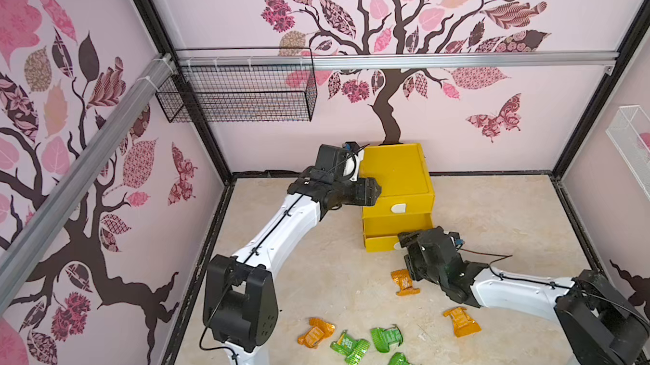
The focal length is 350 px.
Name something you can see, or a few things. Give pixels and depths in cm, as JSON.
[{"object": "black wire basket", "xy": [202, 85], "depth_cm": 107.0}]
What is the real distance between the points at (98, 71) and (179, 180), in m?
0.353
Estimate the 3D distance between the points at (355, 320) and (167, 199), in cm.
60.1
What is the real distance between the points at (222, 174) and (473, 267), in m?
0.935
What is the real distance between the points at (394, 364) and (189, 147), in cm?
86.3
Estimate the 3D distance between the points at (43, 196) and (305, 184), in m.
0.432
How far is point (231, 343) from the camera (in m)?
0.534
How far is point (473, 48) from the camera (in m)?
0.950
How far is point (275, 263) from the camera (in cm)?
53.7
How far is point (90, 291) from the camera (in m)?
0.686
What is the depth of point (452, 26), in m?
0.905
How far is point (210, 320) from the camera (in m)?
0.509
